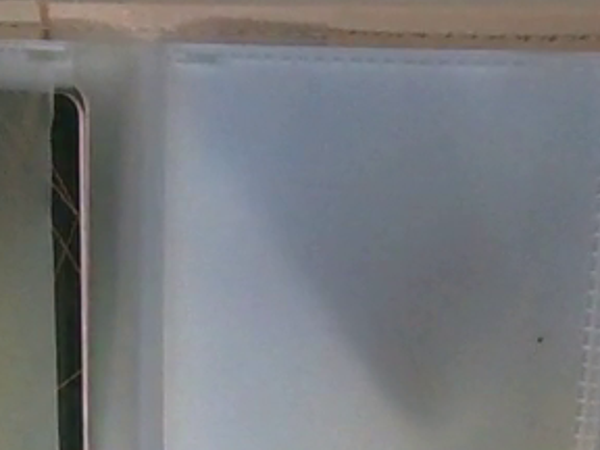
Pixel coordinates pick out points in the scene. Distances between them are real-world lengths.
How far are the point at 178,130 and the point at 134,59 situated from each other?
0.017m

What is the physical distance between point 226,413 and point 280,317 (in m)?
0.016

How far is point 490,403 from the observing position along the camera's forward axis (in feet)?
0.313

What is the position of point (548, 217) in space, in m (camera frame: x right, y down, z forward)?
(0.028, -0.001, 0.092)

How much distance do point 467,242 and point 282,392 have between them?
1.23 inches

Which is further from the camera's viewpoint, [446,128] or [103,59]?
[103,59]

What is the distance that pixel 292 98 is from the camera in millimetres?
103

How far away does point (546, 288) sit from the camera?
9.2cm

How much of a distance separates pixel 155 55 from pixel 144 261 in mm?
30

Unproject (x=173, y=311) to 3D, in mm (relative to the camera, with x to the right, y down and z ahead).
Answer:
(-17, 12, 111)

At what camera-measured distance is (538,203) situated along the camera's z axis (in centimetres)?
9.2

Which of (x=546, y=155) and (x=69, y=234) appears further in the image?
(x=69, y=234)

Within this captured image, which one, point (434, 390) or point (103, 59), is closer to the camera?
point (434, 390)

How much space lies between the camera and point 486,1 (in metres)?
0.100

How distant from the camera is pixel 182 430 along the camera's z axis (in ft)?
0.368

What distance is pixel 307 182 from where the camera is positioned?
103 millimetres

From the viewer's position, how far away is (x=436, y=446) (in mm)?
98

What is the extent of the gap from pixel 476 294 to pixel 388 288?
0.011 metres

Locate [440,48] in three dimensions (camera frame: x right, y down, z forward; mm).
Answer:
(17, -21, 102)

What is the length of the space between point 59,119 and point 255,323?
4.1 cm

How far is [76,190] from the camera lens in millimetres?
117
